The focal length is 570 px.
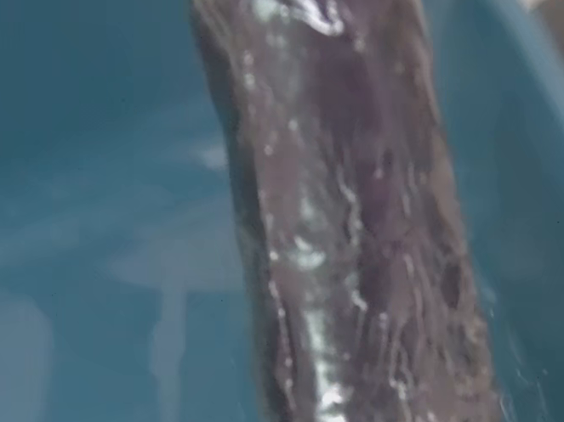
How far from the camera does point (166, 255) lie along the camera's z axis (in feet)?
0.59

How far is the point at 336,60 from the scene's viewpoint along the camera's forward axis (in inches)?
2.98

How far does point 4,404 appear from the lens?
6.53 inches

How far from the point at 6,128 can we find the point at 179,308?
0.06 metres

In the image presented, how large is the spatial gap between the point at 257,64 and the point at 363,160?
0.058ft

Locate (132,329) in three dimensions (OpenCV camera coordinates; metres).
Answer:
(-0.041, 0.033, 0.174)

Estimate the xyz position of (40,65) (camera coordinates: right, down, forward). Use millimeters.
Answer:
(-52, -29, 152)

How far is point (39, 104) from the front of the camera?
162mm

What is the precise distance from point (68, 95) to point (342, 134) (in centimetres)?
10.8

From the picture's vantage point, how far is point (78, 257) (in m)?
0.18

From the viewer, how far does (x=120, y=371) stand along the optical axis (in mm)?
170

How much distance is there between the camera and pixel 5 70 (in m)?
0.15

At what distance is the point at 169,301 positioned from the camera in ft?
0.58

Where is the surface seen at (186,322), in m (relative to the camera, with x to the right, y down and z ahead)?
(-0.026, 0.032, 0.175)

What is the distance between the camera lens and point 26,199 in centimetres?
18.3
